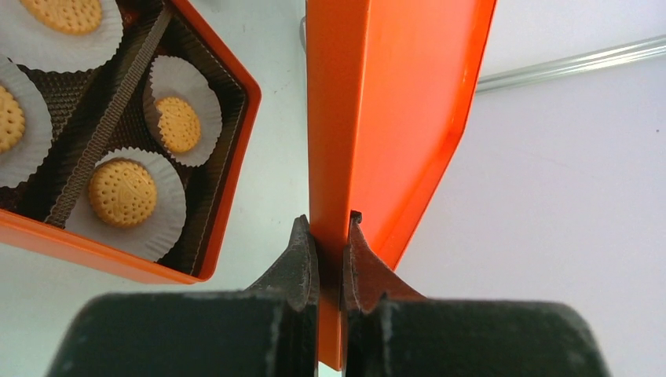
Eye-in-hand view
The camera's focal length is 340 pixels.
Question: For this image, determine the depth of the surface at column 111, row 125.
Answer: About 214 mm.

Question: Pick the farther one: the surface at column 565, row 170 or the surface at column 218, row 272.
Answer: The surface at column 565, row 170.

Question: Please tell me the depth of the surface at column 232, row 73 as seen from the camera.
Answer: About 321 mm.

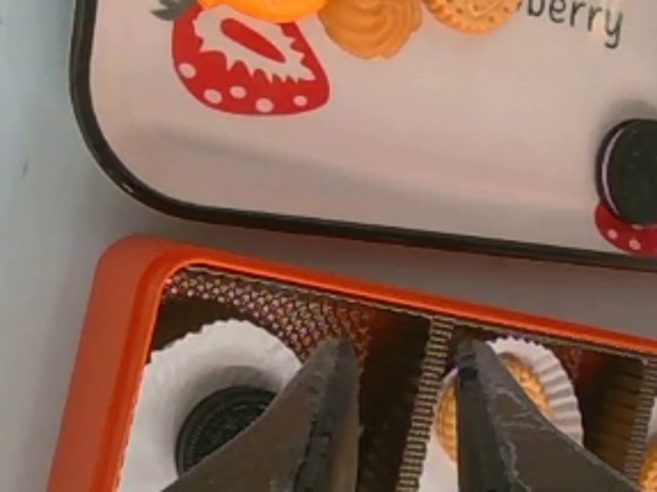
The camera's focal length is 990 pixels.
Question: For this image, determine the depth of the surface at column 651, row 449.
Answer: About 433 mm.

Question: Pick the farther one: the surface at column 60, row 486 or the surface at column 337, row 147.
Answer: The surface at column 337, row 147.

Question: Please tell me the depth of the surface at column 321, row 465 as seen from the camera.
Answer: About 97 mm.

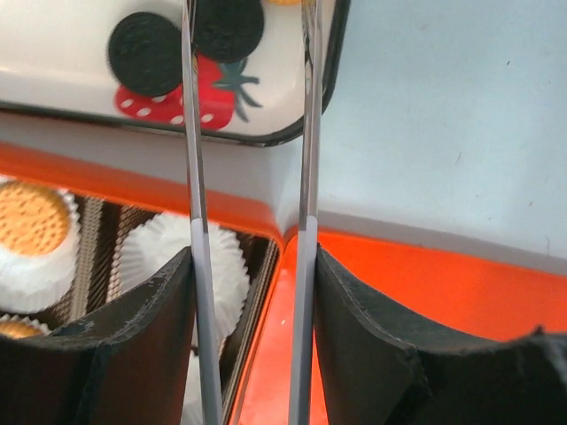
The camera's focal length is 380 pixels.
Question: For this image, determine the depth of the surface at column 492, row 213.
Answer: About 285 mm.

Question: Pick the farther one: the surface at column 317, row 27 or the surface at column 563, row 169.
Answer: The surface at column 563, row 169.

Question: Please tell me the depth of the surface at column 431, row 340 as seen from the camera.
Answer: About 69 mm.

